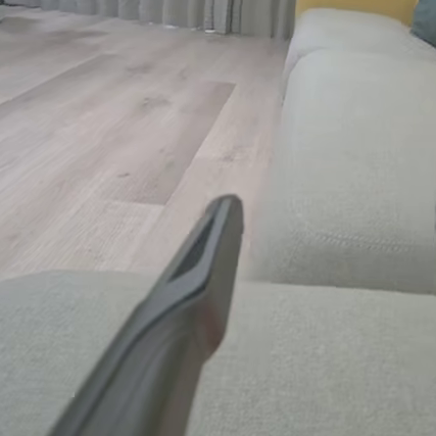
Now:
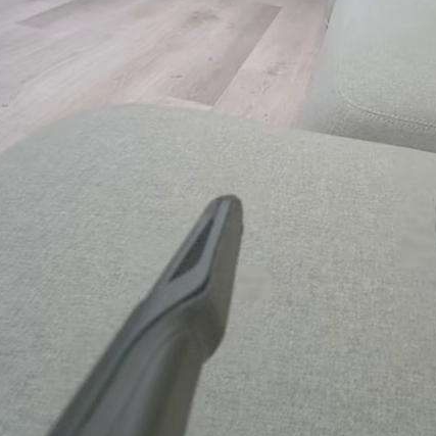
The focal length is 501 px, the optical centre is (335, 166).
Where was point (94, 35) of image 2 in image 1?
[35, 135]
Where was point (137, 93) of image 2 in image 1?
[80, 200]
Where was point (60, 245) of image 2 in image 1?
out of view
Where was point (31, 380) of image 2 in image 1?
out of view
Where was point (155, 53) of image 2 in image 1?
[102, 150]
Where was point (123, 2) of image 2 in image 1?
[67, 94]
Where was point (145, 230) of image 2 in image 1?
out of view
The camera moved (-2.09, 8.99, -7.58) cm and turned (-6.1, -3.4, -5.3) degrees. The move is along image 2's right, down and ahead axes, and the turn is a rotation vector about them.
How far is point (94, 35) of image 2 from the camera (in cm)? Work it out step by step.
Match in image 1: (35, 135)
Lens distortion: too large to triangulate
Depth ≈ 159.8 cm
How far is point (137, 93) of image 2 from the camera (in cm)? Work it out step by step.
Match in image 1: (80, 200)
Lens distortion: small
Without the rotation = (80, 200) rotated by (6.1, 3.4, 5.3) degrees = (117, 125)
Shift in y = 125 − 93 = 32 px
Pixels from centre = 125 − 166 = -41 px
Depth = (focal length × move down − pixels from centre × move ahead) / shift = (501 × 8.99 − (-41) × (-7.58)) / 32 = (4503.99 − 310.78) / 32 = 4193.21 / 32 = 131.0 cm
